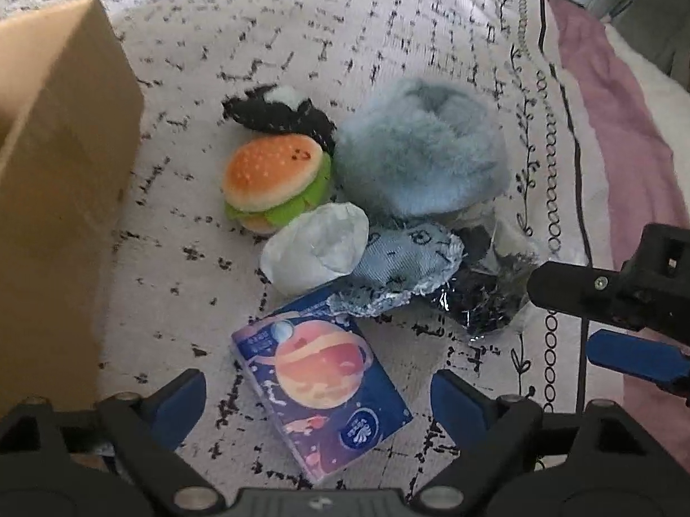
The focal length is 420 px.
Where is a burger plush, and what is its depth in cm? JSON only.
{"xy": [274, 178], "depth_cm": 18.3}
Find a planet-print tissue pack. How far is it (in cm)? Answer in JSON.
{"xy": [322, 386], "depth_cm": 15.9}
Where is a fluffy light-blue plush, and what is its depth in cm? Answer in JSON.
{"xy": [425, 150], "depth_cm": 17.9}
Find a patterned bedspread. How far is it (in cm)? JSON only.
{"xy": [221, 2], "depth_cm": 29.5}
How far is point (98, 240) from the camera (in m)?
0.16
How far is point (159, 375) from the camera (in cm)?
16.9
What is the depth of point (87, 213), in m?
0.15
